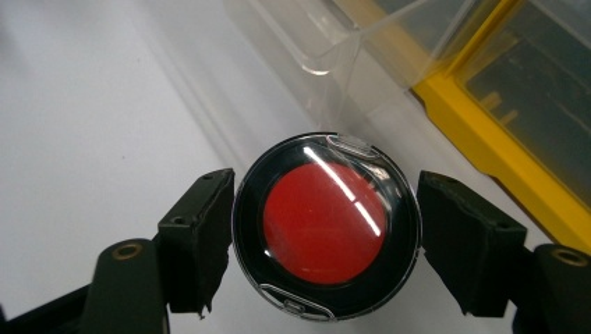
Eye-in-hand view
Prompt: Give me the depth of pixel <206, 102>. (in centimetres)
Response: 20.4

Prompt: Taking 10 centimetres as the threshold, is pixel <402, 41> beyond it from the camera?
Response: Yes

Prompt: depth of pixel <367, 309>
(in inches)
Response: 3.0

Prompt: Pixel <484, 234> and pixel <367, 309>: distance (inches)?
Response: 1.3

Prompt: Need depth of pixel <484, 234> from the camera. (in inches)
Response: 2.6

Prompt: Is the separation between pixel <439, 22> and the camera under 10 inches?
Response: Yes

